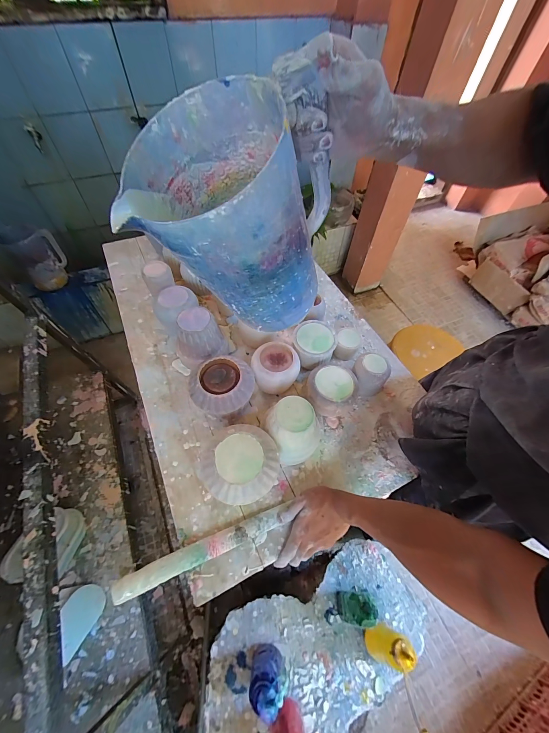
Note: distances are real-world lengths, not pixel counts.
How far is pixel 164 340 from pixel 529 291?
1.926 metres

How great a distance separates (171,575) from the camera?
436 millimetres

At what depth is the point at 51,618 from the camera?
49.1 centimetres

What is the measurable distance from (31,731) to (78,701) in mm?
341

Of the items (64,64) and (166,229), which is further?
(64,64)

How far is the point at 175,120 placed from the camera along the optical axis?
0.905 ft

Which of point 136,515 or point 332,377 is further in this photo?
point 136,515

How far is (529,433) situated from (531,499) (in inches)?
2.22

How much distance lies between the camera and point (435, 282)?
1.912m

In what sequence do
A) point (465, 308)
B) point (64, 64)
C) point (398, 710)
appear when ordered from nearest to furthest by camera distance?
1. point (398, 710)
2. point (64, 64)
3. point (465, 308)

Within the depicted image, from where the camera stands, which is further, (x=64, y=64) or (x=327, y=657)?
(x=64, y=64)

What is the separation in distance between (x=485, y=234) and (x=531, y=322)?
628 millimetres

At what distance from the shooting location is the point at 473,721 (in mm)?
859

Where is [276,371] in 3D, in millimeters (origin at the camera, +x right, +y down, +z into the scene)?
(4, 9, 569)

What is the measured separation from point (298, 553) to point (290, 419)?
22.3cm

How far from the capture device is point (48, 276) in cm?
126.1

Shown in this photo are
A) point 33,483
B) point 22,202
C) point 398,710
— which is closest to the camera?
point 33,483

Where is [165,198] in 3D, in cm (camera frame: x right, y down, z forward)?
(-12.0, -18.5, 30.8)

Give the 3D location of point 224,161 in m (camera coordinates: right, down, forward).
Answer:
(-0.058, -0.237, 0.323)

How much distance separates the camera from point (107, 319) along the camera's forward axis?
1.536 metres

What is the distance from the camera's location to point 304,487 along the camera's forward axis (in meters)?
0.532

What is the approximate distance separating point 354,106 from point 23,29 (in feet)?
5.096

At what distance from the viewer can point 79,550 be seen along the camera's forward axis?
0.804 m
